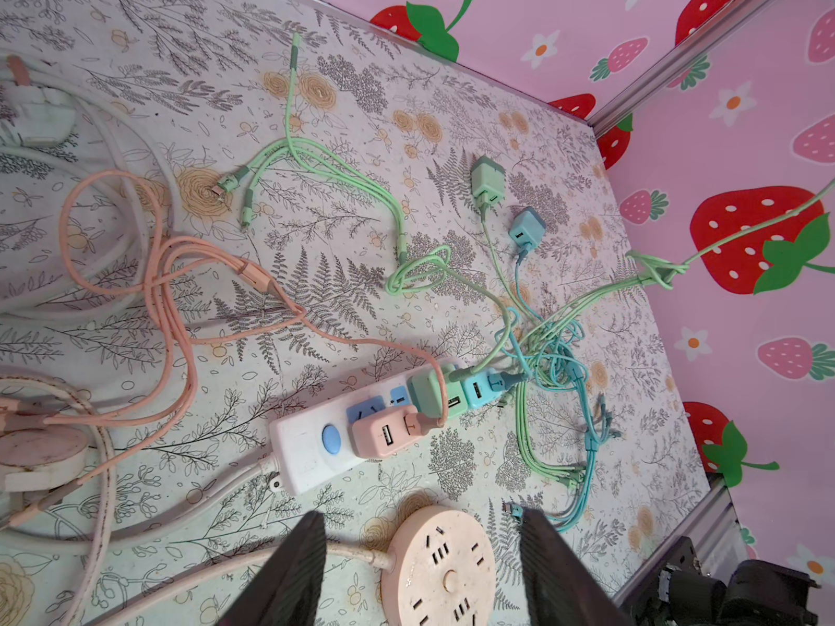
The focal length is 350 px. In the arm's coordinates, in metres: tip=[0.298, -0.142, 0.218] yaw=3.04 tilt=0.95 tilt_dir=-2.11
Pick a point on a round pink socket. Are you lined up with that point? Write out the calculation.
Round pink socket: pixel (440, 570)
Going straight down, the gripper lands at: (276, 494)
Offset right in the picture: about 0.131 m
Offset up in the picture: about -0.057 m
Picture right, in the arm's axes = (cos(yaw), sin(yaw)) = (cos(3.04), sin(3.04)) = (-0.995, 0.101)
Picture up, in the arm's axes = (-sin(yaw), cos(yaw)) = (-0.101, -0.995)
Move = offset right * picture right + offset up * picture up = 0.131 * (-0.995, 0.101) + (-0.057) * (-0.101, -0.995) = (-0.125, 0.070) m
New position = tip + move = (0.298, -0.142) + (-0.125, 0.070) = (0.173, -0.072) m
Distance to move = sqrt((-0.125)^2 + 0.070^2) = 0.143 m
Lined up (within 0.02 m)? 0.143 >= 0.02, so no
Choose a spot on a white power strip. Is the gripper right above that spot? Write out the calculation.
White power strip: pixel (299, 446)
Going straight down, the gripper lands at: (276, 494)
Offset right in the picture: about 0.007 m
Offset up in the picture: about 0.030 m
Picture right, in the arm's axes = (cos(yaw), sin(yaw)) = (cos(3.04), sin(3.04)) = (-0.995, 0.101)
Picture up, in the arm's axes = (-sin(yaw), cos(yaw)) = (-0.101, -0.995)
Move = offset right * picture right + offset up * picture up = 0.007 * (-0.995, 0.101) + 0.030 * (-0.101, -0.995) = (-0.010, -0.029) m
New position = tip + move = (0.298, -0.142) + (-0.010, -0.029) = (0.288, -0.171) m
Distance to move = sqrt((-0.010)^2 + (-0.029)^2) = 0.031 m
Lined up (within 0.02 m)? 0.031 >= 0.02, so no
